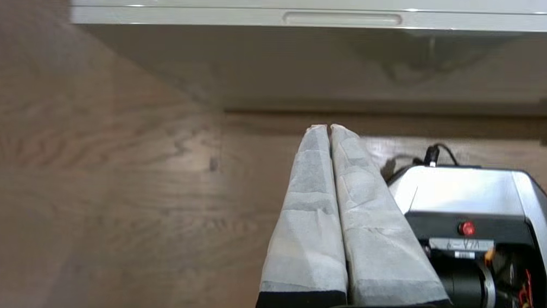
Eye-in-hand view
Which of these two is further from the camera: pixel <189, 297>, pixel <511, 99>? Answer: pixel <189, 297>
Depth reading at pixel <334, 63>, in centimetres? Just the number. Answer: 48.0
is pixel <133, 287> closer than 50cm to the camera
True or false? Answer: false
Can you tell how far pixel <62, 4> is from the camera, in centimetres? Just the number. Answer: 100.2
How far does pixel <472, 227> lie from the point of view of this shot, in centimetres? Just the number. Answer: 66.4
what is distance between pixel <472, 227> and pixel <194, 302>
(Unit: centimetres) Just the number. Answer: 70.1
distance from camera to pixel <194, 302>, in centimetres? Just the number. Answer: 93.3
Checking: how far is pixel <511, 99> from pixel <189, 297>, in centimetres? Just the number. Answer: 89.0
